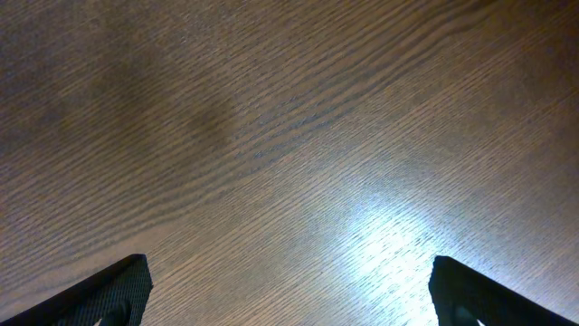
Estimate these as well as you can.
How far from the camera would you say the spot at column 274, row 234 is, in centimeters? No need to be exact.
Roughly 19 cm from the viewpoint.
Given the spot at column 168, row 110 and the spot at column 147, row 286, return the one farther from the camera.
The spot at column 168, row 110 is the more distant one.
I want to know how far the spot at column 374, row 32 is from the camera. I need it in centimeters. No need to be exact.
It's roughly 19 cm from the lens.
